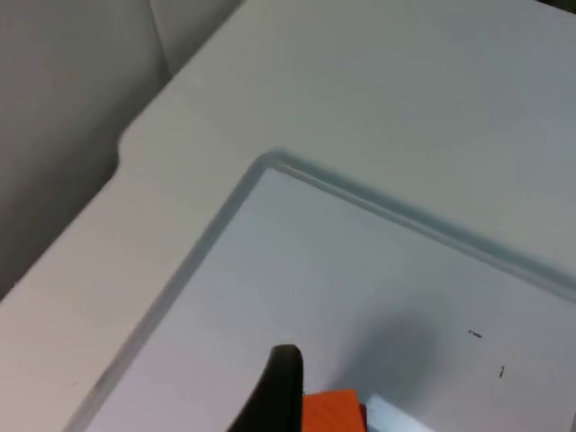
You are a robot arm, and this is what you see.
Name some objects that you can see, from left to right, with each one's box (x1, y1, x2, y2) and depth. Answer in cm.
white tray: [68, 154, 576, 432]; 52.0 cm
orange block: [302, 390, 366, 432]; 38.5 cm

